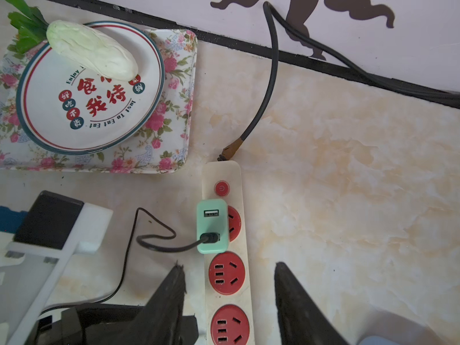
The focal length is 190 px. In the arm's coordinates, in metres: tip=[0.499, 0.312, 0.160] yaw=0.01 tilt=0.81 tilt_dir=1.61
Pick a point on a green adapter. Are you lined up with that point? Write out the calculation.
Green adapter: pixel (212, 227)
Spot straight below the gripper: (233, 258)
Gap right in the image ~ -0.017 m
Gap up in the image ~ 0.026 m
Image right, in the arm's axes = (cos(yaw), sin(yaw)) = (cos(0.01), sin(0.01)) = (1.000, 0.010)
Image up, in the arm's axes = (-sin(yaw), cos(yaw)) = (-0.010, 1.000)
Move = gap right * image right + gap up * image up = -0.017 * (1.000, 0.010) + 0.026 * (-0.010, 1.000) = (-0.017, 0.026) m
Target = tip + move = (0.499, 0.312) + (-0.017, 0.026) = (0.482, 0.338) m
Length of the move = sqrt((-0.017)**2 + 0.026**2) = 0.031 m
Lined up (within 0.02 m)? 0.031 >= 0.02, so no
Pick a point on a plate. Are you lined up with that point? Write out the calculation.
Plate: pixel (50, 120)
Spot straight below the gripper: (233, 258)
Gap right in the image ~ -0.250 m
Gap up in the image ~ 0.160 m
Image right, in the arm's axes = (cos(yaw), sin(yaw)) = (cos(0.01), sin(0.01)) = (1.000, 0.010)
Image up, in the arm's axes = (-sin(yaw), cos(yaw)) = (-0.010, 1.000)
Move = gap right * image right + gap up * image up = -0.250 * (1.000, 0.010) + 0.160 * (-0.010, 1.000) = (-0.252, 0.158) m
Target = tip + move = (0.499, 0.312) + (-0.252, 0.158) = (0.247, 0.470) m
Length of the move = sqrt((-0.252)**2 + 0.158**2) = 0.297 m
Lined up (within 0.02 m)? 0.297 >= 0.02, so no
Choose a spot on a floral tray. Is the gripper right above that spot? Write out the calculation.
Floral tray: pixel (168, 143)
Spot straight below the gripper: (233, 258)
Gap right in the image ~ -0.089 m
Gap up in the image ~ 0.133 m
Image right, in the arm's axes = (cos(yaw), sin(yaw)) = (cos(0.01), sin(0.01)) = (1.000, 0.010)
Image up, in the arm's axes = (-sin(yaw), cos(yaw)) = (-0.010, 1.000)
Move = gap right * image right + gap up * image up = -0.089 * (1.000, 0.010) + 0.133 * (-0.010, 1.000) = (-0.090, 0.132) m
Target = tip + move = (0.499, 0.312) + (-0.090, 0.132) = (0.409, 0.444) m
Length of the move = sqrt((-0.090)**2 + 0.132**2) = 0.160 m
Lined up (within 0.02 m)? 0.160 >= 0.02, so no
